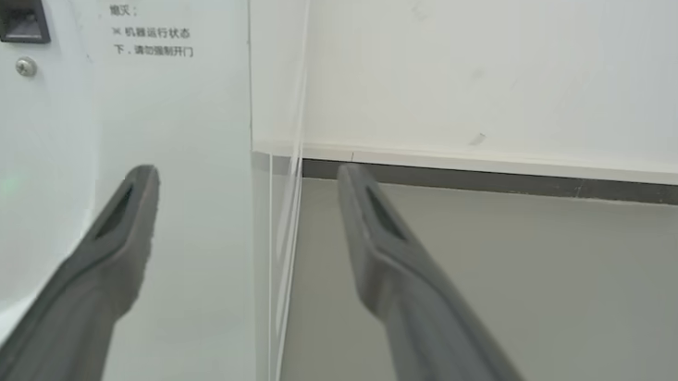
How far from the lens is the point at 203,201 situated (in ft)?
0.629

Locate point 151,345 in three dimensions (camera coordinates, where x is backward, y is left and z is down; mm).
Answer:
(-257, 109, 92)

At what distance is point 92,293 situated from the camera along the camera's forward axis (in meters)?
0.069

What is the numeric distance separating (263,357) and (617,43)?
2.445 ft

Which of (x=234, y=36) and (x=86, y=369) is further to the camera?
(x=234, y=36)

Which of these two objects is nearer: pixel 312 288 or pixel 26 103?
pixel 26 103

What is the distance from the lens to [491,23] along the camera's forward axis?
746 mm

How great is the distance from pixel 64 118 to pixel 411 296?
0.179 m

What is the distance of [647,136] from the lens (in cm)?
85.1

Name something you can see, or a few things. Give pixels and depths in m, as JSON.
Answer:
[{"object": "dark skirting strip", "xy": [485, 179], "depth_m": 0.897}]

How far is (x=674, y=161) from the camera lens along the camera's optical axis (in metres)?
0.879

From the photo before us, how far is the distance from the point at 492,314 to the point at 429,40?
424 mm

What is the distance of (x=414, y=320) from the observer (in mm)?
80

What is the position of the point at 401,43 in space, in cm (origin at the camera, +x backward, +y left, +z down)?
(-76.6, -10.1, -24.2)

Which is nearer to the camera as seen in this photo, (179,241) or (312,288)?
(179,241)

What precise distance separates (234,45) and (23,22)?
0.097 meters

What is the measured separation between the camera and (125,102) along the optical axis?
0.162 meters

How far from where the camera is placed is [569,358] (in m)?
0.655
